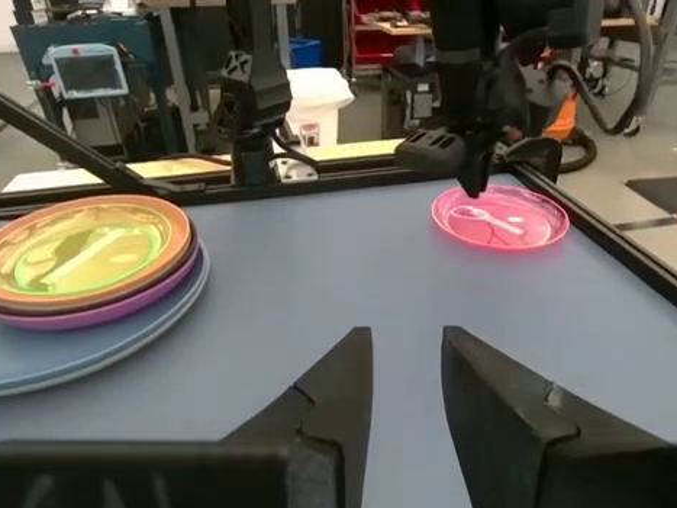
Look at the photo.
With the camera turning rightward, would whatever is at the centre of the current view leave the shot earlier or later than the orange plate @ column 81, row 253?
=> later
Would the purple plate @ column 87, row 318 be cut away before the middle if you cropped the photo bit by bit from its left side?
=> yes
